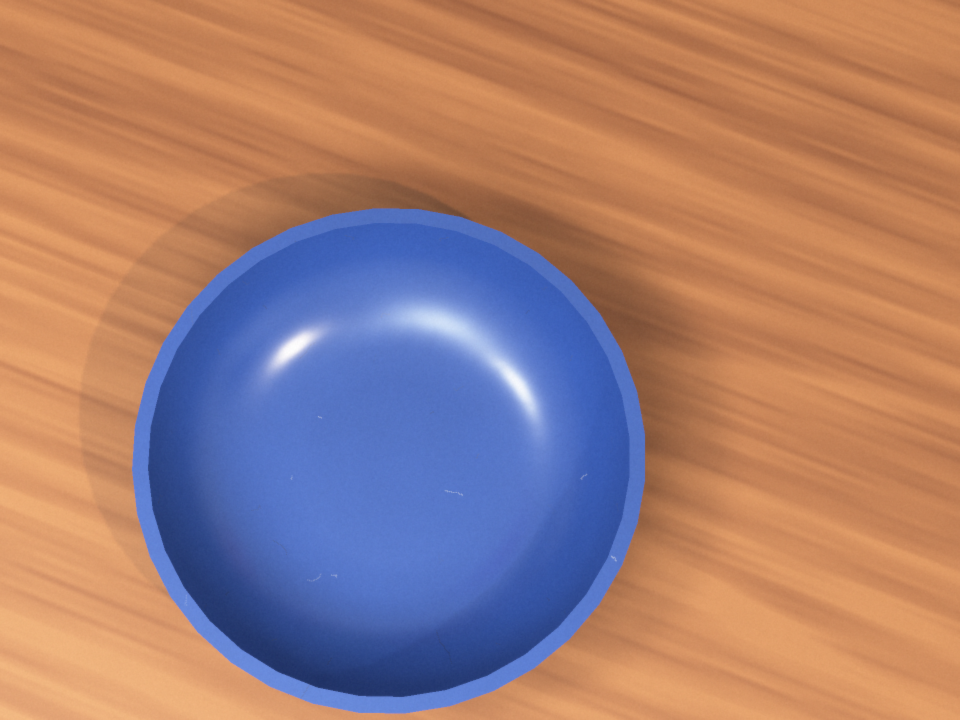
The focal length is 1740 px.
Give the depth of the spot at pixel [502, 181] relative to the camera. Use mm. 367
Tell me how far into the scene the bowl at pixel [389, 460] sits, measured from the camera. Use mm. 349
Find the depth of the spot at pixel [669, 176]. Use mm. 368
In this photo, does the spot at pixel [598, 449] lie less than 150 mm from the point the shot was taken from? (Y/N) N
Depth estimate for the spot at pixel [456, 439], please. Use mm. 350
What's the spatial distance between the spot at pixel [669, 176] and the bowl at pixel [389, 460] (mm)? 85
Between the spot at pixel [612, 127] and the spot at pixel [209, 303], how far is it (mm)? 95
